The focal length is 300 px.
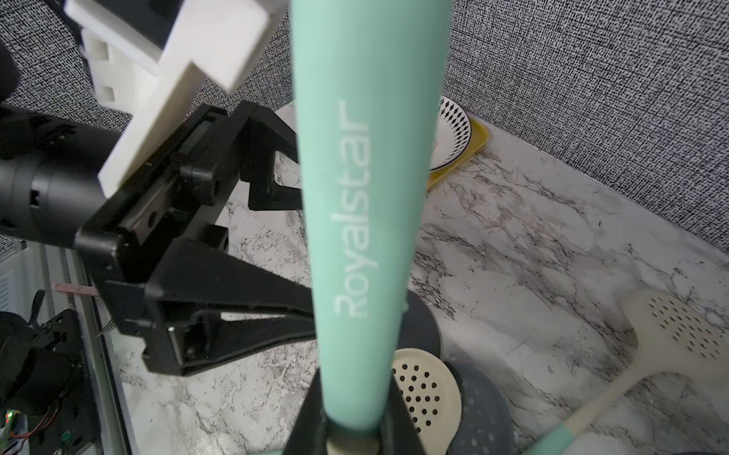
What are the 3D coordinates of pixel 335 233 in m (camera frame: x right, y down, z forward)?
(-0.005, 0.001, 0.049)

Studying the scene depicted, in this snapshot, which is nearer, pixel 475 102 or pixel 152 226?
pixel 152 226

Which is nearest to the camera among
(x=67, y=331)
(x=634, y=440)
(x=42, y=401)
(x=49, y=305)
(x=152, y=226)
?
(x=152, y=226)

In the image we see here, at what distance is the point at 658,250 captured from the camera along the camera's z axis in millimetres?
430

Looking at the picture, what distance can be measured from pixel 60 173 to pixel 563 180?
0.599m

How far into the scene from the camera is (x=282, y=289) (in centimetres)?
12.8

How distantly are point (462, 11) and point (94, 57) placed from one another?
23.65 inches

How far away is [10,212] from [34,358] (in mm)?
383

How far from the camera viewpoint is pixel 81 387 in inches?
15.22

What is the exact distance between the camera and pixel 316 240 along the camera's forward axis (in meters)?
0.051

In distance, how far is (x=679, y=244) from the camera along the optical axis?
430 mm

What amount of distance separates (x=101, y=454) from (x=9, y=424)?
13.4 cm

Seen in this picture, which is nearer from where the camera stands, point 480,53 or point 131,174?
point 131,174

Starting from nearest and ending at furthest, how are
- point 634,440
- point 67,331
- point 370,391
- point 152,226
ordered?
point 370,391, point 152,226, point 634,440, point 67,331

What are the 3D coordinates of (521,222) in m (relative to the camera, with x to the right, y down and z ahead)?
(0.241, -0.008, 0.471)

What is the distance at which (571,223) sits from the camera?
46.4cm

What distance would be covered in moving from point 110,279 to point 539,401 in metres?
0.412

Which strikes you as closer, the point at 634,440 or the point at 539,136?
the point at 634,440

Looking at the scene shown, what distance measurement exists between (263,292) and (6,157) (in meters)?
0.118

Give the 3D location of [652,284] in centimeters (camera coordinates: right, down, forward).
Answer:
(37.6, 6.9, 40.8)

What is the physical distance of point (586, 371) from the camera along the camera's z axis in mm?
362

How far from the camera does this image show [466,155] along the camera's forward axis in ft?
1.759

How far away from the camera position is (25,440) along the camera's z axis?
0.363 m
